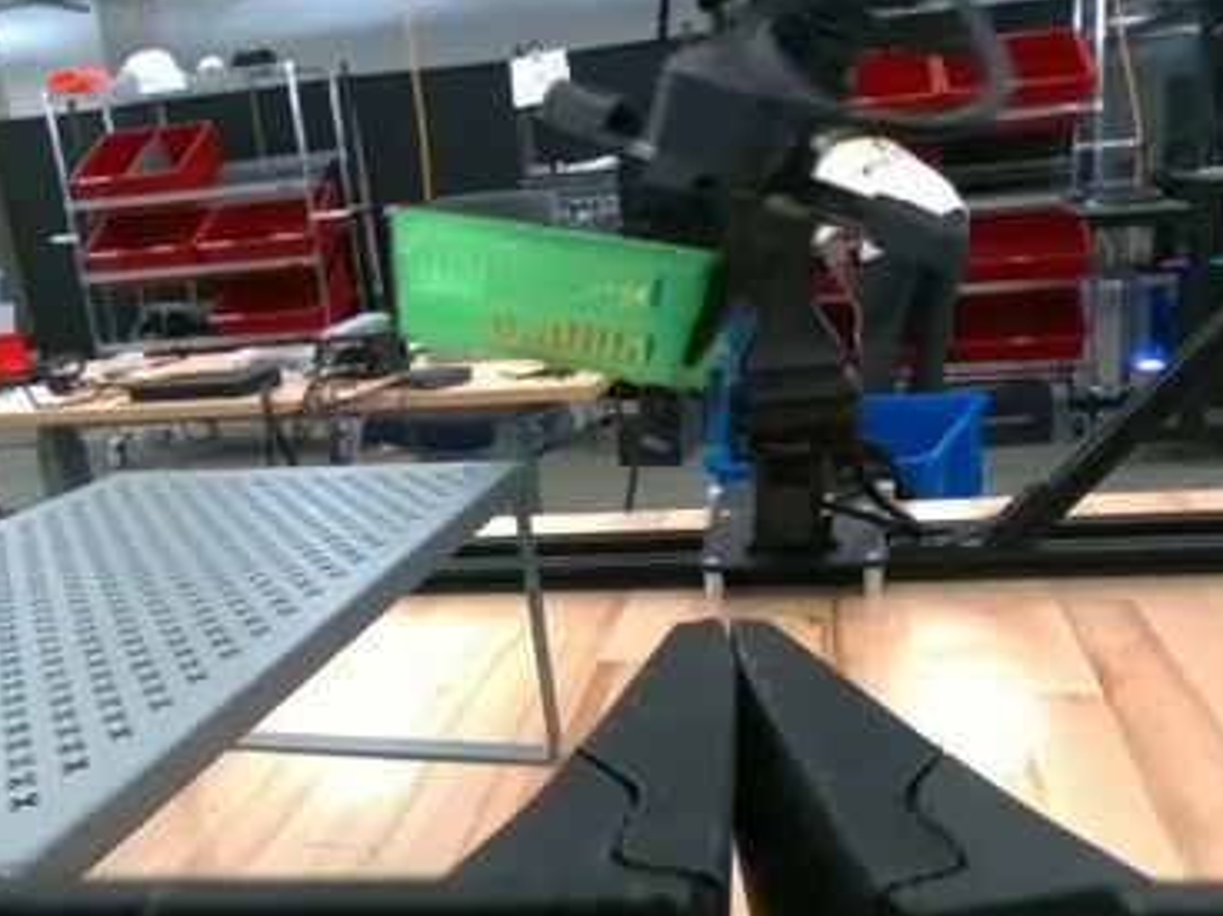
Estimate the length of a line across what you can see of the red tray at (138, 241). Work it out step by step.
True span: about 48.7 cm
Edge pixels: (83, 244), (199, 235)
Span in the image = sqrt((199 - 83)^2 + (244 - 235)^2) = 116 px
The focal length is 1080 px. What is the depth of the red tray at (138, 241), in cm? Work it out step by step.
Depth = focal length * true span / span in the image = 1080 * 48.7 / 116 = 453.4 cm
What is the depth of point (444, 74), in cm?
439.5
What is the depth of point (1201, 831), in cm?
44.1
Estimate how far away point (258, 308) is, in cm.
445.9
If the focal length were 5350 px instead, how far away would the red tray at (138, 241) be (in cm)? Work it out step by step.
Depth = focal length * true span / span in the image = 5350 * 48.7 / 116 = 2246.1 cm
